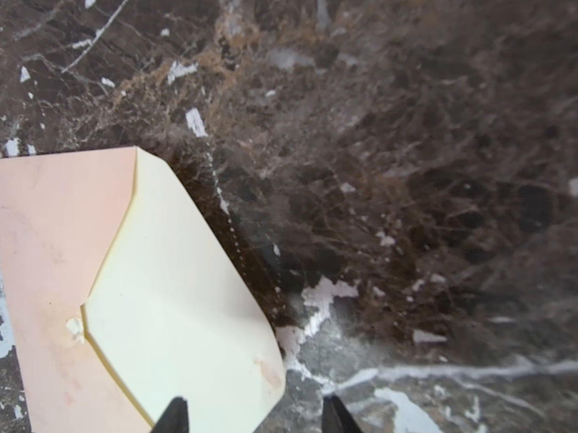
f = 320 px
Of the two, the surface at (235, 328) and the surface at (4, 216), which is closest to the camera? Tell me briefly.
It's the surface at (235, 328).
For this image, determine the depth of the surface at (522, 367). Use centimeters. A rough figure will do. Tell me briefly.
Roughly 11 centimetres.
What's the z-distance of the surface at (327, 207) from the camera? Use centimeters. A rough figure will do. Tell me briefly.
Its depth is about 12 centimetres.
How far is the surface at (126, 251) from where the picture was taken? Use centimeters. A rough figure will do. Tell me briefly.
Estimated at 14 centimetres.
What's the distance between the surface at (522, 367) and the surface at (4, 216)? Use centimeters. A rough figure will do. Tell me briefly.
The distance is about 24 centimetres.
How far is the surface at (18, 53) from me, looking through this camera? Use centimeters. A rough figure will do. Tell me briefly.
I'd say 14 centimetres.
